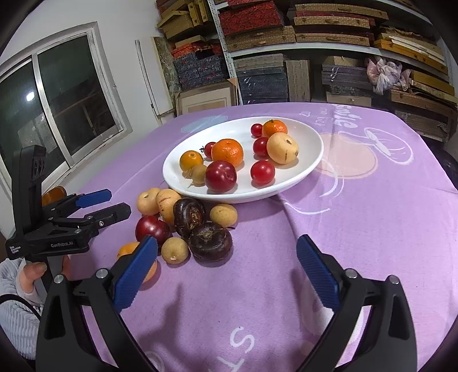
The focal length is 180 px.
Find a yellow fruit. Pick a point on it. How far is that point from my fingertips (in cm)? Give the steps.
Where the fingertips would meet: at (228, 236), depth ≈ 12.9 cm
Yellow fruit: at (282, 147), depth ≈ 22.6 cm
Ahead = object depth − fingertip depth = 22.6 − 12.9 = 9.7 cm
Right of the fingertips ≈ 7.5 cm
Down from the fingertips ≈ -9.2 cm
Distance = √(ahead² + right² + down²) = √(9.7² + 7.5² + (-9.2)²) = 15.3 cm
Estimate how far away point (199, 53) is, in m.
1.31
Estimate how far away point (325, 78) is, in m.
0.90
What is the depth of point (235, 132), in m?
0.37
